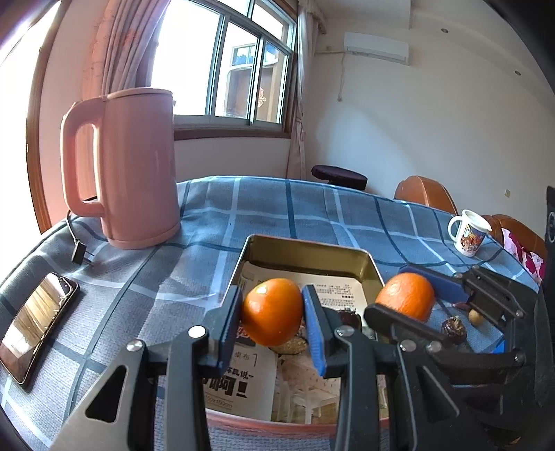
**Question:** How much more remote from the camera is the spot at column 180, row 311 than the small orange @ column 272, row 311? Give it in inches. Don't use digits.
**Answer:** Three inches.

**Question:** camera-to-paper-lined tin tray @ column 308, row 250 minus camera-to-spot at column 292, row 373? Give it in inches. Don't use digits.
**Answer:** Four inches.

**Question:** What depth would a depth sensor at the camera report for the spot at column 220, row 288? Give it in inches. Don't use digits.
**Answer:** Nine inches.

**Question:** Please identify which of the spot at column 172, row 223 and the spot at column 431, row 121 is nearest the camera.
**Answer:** The spot at column 172, row 223.

